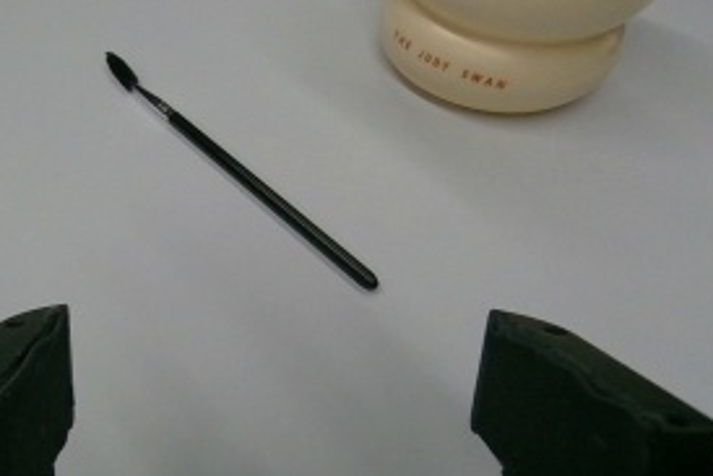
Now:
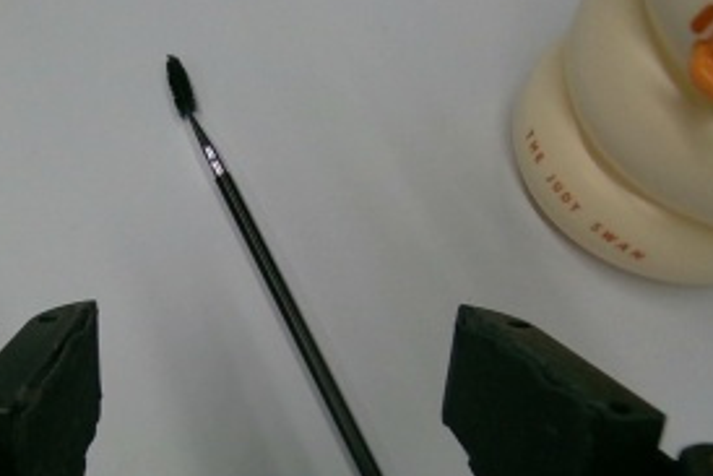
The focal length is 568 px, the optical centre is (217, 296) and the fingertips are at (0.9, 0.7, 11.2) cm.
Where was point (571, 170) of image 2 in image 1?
[432, 39]
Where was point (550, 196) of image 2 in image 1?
[423, 68]
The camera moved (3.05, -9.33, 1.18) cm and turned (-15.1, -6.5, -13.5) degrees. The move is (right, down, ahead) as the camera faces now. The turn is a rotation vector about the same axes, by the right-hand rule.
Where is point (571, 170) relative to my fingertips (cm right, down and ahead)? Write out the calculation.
In image 1: (432, 39)
Lens distortion: small
Corrected for the turn = (432, 39) rotated by (15.1, 6.5, 13.5) degrees = (643, -110)
Disparity in y = -110 - 170 = -280 px
Pixels from centre = -110 - 296 = -406 px
Depth = (focal length * move down - pixels from centre * move ahead) / disparity = (568 * (-9.33) - (-406) * 1.18) / (-280) = (-5299.44 - (-479.08)) / (-280) = -4820.36 / (-280) = 17.2 cm
Right of the camera = (x - centre x) * depth / focal length = (571 - 217) * 17.2 / 568 = 10.7 cm
Down from the camera = (y - centre y) * depth / focal length = (170 - 296) * 17.2 / 568 = -3.8 cm
Offset = (right, down, depth) - fingertips = (10.7, -3.8, 17.2) - (0.9, 0.7, 11.2) = (9.8, -4.5, 6.0) cm
Between the fingers? no
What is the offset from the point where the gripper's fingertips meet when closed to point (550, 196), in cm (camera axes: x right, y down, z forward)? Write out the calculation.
In image 1: (423, 68)
Lens distortion: small
Corrected for the turn = (423, 68) rotated by (15.1, 6.5, 13.5) degrees = (617, -72)
Disparity in y = -72 - 196 = -268 px
Pixels from centre = -72 - 296 = -368 px
Depth = (focal length * move down - pixels from centre * move ahead) / disparity = (568 * (-9.33) - (-368) * 1.18) / (-268) = (-5299.44 - (-434.24)) / (-268) = -4865.2 / (-268) = 18.2 cm
Right of the camera = (x - centre x) * depth / focal length = (550 - 217) * 18.2 / 568 = 10.7 cm
Down from the camera = (y - centre y) * depth / focal length = (196 - 296) * 18.2 / 568 = -3.2 cm
Offset = (right, down, depth) - fingertips = (10.7, -3.2, 18.2) - (0.9, 0.7, 11.2) = (9.8, -3.9, 7.0) cm
Between the fingers? no
